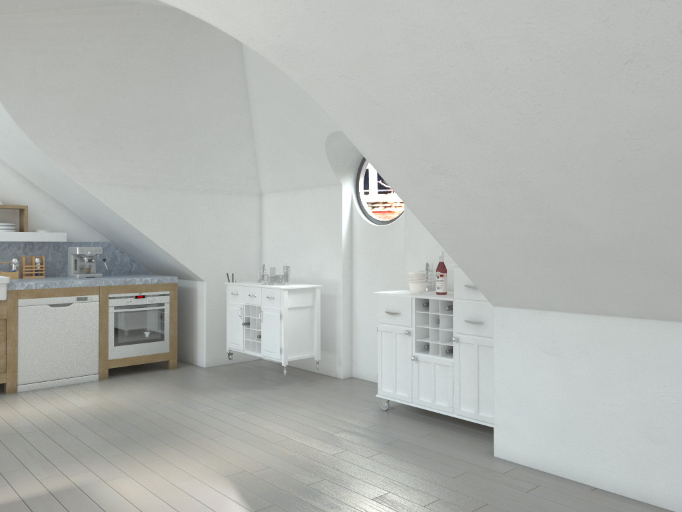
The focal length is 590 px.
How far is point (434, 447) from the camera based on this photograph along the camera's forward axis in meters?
3.75

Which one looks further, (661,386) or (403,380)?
(403,380)

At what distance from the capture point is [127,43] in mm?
4350

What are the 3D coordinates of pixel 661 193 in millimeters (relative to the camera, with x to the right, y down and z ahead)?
(1181, -164, 2179)

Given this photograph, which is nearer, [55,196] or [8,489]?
[8,489]

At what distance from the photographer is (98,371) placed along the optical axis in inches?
223

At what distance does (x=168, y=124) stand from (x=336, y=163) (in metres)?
1.58

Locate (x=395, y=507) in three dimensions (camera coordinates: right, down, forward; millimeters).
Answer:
(269, 1313, 2886)

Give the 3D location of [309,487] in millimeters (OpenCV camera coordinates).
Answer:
(-167, 1317, 3120)

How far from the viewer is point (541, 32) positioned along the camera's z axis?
1.84 meters

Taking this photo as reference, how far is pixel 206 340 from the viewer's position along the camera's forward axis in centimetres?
625

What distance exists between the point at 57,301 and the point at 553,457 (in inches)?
173

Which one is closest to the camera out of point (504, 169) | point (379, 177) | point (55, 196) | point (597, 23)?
point (597, 23)

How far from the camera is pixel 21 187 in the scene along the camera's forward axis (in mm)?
6085

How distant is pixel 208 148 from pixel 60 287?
1.89 m

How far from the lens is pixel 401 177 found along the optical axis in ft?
9.43

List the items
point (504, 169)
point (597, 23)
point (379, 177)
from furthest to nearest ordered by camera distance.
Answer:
point (379, 177) > point (504, 169) > point (597, 23)

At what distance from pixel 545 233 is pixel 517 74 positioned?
944mm

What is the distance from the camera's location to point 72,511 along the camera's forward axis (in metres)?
2.85

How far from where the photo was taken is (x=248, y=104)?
548 centimetres

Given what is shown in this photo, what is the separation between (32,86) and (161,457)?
294 centimetres

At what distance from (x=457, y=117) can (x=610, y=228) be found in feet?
2.65

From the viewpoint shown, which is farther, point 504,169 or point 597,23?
point 504,169
